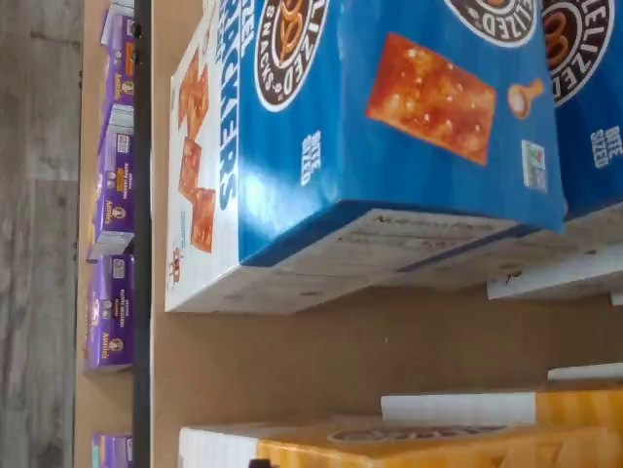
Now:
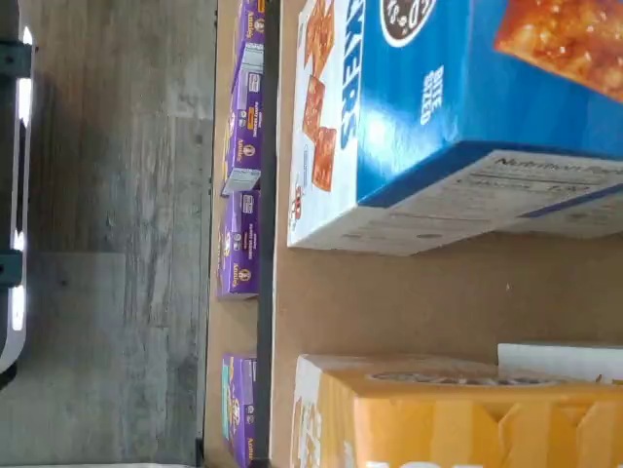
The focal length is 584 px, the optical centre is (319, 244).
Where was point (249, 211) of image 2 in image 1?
[120, 276]
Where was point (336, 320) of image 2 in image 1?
[219, 386]
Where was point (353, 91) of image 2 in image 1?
[231, 153]
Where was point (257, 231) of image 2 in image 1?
[130, 297]
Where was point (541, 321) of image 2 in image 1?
[419, 370]
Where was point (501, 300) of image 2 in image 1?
[381, 353]
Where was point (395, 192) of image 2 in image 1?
[278, 251]
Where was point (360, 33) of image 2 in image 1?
[236, 98]
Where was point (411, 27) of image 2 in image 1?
[286, 94]
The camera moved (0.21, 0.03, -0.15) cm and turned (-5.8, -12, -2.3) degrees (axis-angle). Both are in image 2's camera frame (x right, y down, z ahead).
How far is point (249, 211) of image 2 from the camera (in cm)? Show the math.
In image 1: (120, 276)
Lens distortion: small
Without the rotation = (120, 276) rotated by (5.8, 12, 2.3) degrees = (249, 211)
Disparity in x = 249 - 249 = 0 px, too small to triangulate
Depth by eye: about 78.9 cm
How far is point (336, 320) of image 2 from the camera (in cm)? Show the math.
In image 1: (219, 386)
Lens distortion: small
Without the rotation = (219, 386) rotated by (5.8, 12, 2.3) degrees = (339, 321)
Disparity in x = 339 - 336 = 3 px, too small to triangulate
Depth by eye: about 33.6 cm
